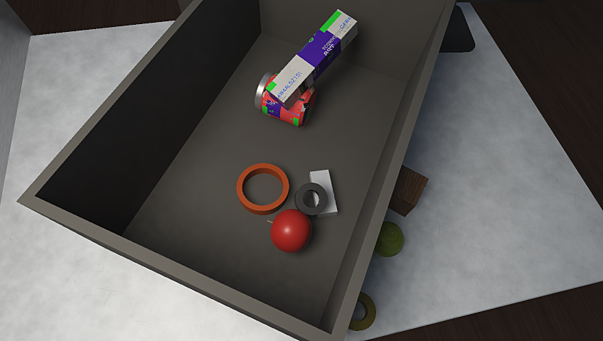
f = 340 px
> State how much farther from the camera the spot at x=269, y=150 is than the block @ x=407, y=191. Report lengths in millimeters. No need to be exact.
92
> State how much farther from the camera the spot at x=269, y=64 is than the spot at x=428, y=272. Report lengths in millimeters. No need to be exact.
195
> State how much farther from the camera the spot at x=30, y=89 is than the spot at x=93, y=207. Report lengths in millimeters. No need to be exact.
230
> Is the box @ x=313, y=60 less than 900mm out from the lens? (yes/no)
yes
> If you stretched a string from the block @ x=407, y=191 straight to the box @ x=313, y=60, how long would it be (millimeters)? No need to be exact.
289
